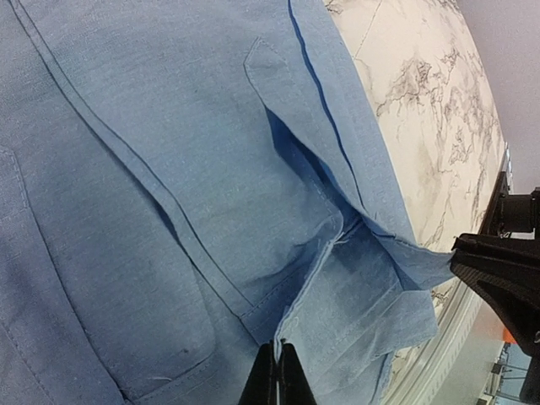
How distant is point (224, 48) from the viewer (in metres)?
0.104

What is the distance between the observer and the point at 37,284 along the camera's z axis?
68mm

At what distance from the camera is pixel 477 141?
0.314 metres

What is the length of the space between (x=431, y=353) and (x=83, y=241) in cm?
30.4

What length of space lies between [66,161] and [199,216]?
0.051 metres

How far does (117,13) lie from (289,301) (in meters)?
0.140

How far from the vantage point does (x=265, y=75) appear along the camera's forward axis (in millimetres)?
115

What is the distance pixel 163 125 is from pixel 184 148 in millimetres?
12

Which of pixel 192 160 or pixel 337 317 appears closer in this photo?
pixel 192 160

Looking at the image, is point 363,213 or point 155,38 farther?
point 363,213

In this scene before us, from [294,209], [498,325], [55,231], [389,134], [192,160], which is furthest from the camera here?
[498,325]

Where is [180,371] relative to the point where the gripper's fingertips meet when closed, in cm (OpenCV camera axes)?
(-3.8, 1.1, 0.2)

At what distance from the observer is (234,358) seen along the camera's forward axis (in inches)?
4.36

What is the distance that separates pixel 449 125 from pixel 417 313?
19.6 centimetres

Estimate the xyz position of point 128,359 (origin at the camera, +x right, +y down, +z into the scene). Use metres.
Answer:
(-0.054, 0.056, 0.085)

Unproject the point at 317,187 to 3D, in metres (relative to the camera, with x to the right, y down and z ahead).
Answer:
(0.020, -0.010, 0.132)

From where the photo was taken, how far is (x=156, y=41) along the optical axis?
0.088m

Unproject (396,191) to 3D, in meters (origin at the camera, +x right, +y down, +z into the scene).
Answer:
(0.077, -0.010, 0.170)

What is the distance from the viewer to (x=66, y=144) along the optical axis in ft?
0.242

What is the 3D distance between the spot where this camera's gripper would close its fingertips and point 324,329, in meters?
0.049

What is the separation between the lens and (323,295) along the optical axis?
0.136 meters

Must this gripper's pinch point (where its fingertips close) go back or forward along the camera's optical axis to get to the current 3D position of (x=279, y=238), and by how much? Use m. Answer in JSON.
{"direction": "forward", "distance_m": 0.027}

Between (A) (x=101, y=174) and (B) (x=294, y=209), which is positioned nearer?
(A) (x=101, y=174)

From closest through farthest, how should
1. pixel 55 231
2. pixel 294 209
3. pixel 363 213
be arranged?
1. pixel 55 231
2. pixel 294 209
3. pixel 363 213

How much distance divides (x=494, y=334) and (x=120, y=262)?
665 mm

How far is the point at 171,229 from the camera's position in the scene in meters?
0.096

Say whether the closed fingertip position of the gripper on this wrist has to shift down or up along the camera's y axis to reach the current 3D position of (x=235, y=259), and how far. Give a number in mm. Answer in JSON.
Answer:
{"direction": "up", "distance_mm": 33}
